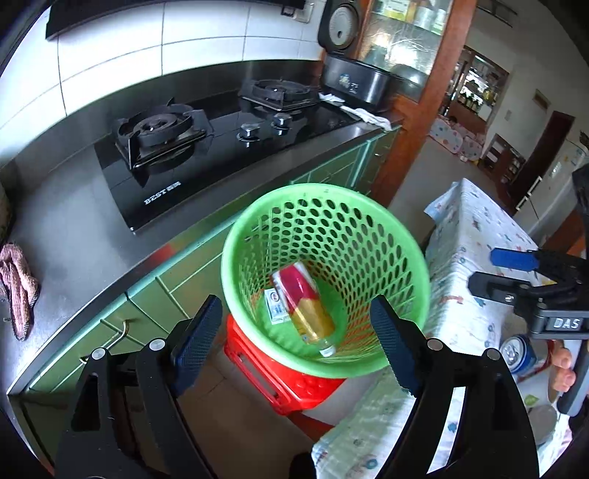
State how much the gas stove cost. The photo doesn't show what the stove cost, so I can't tell.
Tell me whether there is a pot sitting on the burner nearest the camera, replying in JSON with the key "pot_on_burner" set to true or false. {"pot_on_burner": false}
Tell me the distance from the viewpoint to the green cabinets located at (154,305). ~31.9 cm
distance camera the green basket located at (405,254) ~30.3 cm
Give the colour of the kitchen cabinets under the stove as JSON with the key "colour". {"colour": "green"}
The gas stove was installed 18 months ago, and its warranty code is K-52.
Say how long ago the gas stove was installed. 18 months ago
